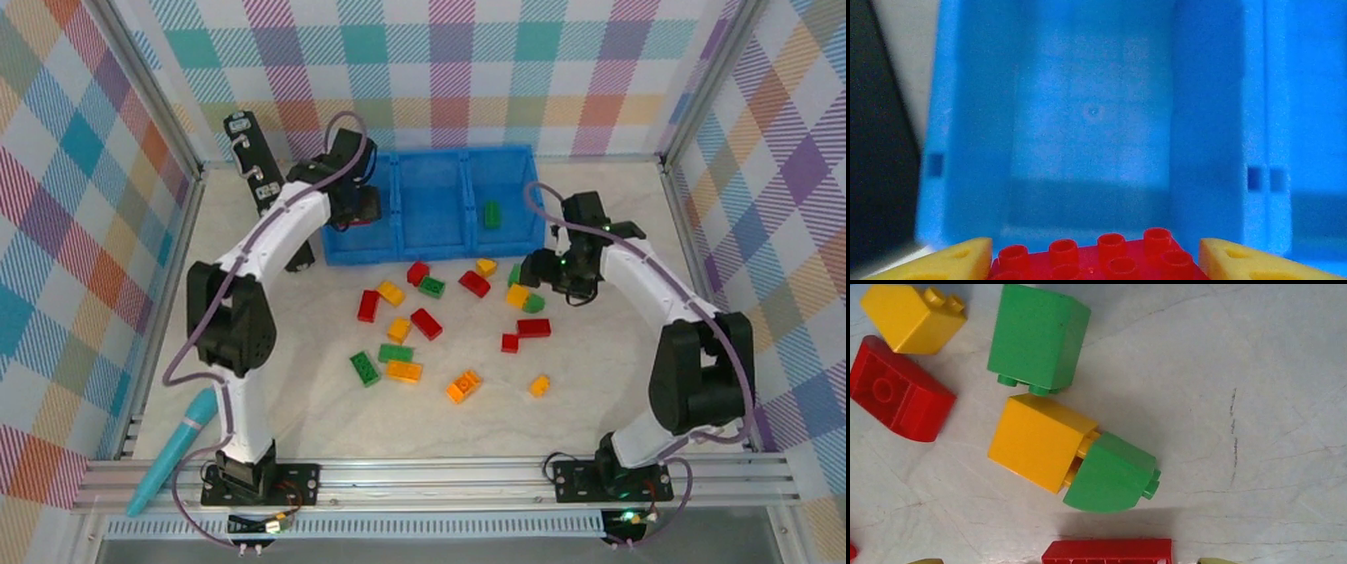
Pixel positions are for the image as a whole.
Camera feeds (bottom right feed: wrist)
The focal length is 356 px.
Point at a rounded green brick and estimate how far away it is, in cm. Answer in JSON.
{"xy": [1109, 474], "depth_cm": 15.2}
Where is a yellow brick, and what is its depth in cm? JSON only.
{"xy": [1042, 443], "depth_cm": 15.8}
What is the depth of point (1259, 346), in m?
0.152
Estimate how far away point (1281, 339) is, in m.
0.149
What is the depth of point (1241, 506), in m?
0.168
